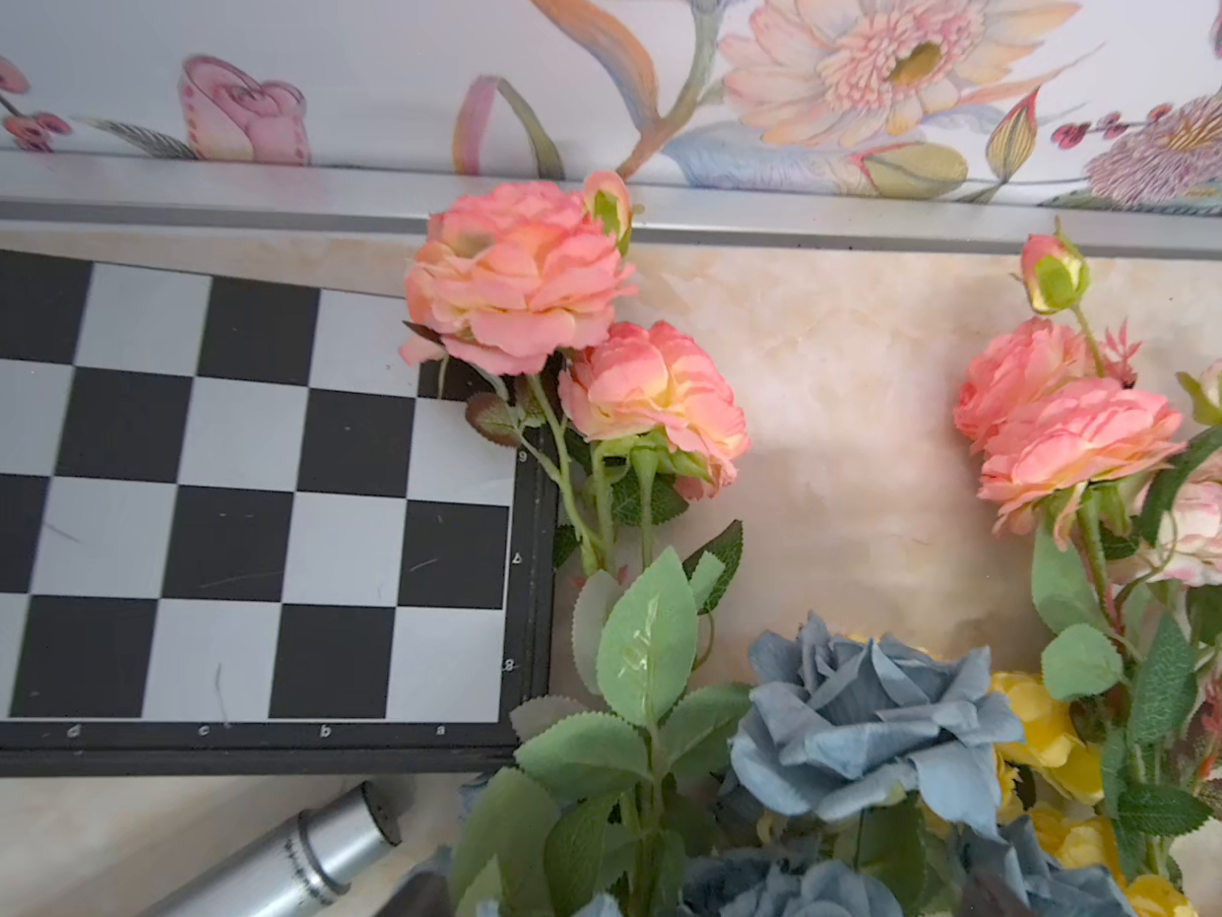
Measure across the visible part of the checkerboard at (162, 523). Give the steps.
Real size ≈ 15.7 cm
Opposite edges: (162, 271), (162, 770)
Apparent size = 770 - 271 = 499 px
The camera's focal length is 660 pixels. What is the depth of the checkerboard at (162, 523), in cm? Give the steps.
Distance = focal length × real size / apparent size = 660 × 15.7 / 499 = 20.8 cm
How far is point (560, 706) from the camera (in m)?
0.216
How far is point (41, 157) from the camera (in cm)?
27.6
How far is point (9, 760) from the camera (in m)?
0.197
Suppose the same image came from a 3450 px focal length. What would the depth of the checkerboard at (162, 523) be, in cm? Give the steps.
Distance = focal length × real size / apparent size = 3450 × 15.7 / 499 = 108.5 cm
